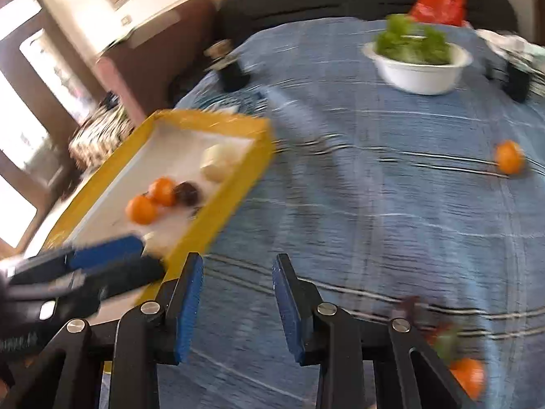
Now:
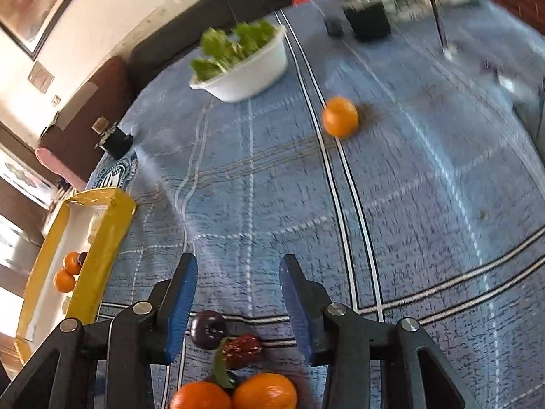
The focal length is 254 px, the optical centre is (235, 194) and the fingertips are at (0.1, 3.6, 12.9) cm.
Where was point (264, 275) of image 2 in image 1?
[462, 270]
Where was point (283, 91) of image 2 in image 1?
[451, 105]
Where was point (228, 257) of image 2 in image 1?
[431, 244]
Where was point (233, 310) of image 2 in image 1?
[427, 299]
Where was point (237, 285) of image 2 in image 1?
[441, 274]
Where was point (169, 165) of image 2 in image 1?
[331, 122]
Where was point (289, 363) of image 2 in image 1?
[474, 351]
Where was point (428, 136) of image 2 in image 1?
out of view
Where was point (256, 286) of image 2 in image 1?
[458, 278]
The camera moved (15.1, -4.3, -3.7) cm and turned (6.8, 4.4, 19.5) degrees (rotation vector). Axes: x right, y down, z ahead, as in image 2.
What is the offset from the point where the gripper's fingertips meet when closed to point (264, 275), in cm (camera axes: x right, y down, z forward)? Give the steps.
In image 1: (462, 270)
Lens distortion: too large to triangulate
Estimated depth ≈ 17.0 cm
Right of the camera ≈ 2.0 cm
Down from the camera ≈ 5.6 cm
From the fingertips = (right, down, depth) - fingertips = (2.0, 5.6, 17.0) - (0.1, 3.6, 12.9) = (1.9, 2.0, 4.1) cm
Would closing now pinch that exact spot? no
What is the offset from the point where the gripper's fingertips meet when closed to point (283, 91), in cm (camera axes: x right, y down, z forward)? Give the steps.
In image 1: (451, 105)
Lens distortion: too large to triangulate
Estimated depth ≈ 28.6 cm
Right of the camera ≈ 5.8 cm
Down from the camera ≈ -12.4 cm
From the fingertips = (right, down, depth) - fingertips = (5.8, -12.4, 28.6) - (0.1, 3.6, 12.9) = (5.7, -16.0, 15.7) cm
Would closing now pinch that exact spot? no
